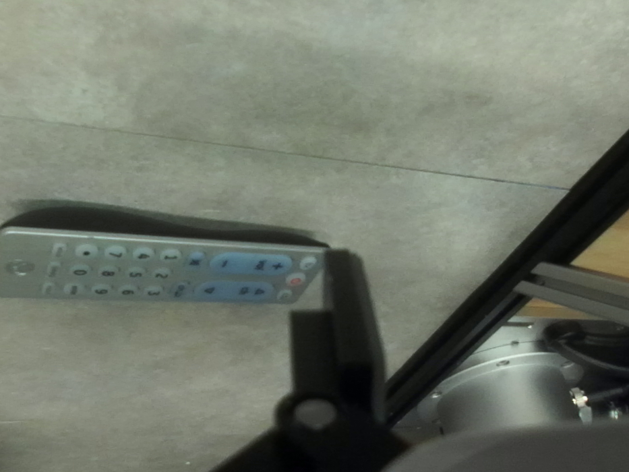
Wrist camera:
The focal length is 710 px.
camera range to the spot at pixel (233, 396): 50.4 cm
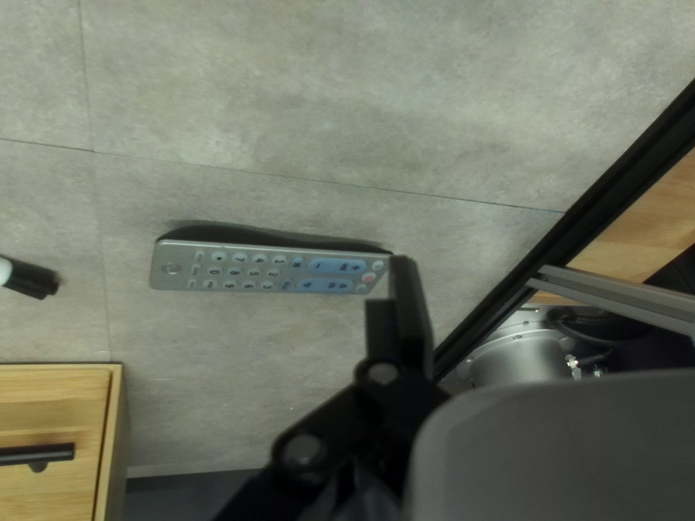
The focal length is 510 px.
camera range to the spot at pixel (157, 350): 44.5 cm
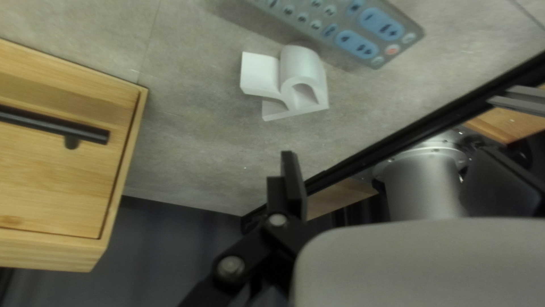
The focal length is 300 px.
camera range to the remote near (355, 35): 22.9 cm
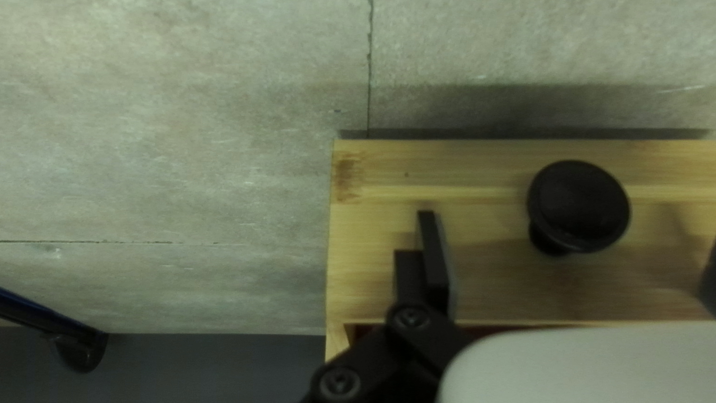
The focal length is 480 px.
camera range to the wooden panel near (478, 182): 17.4 cm
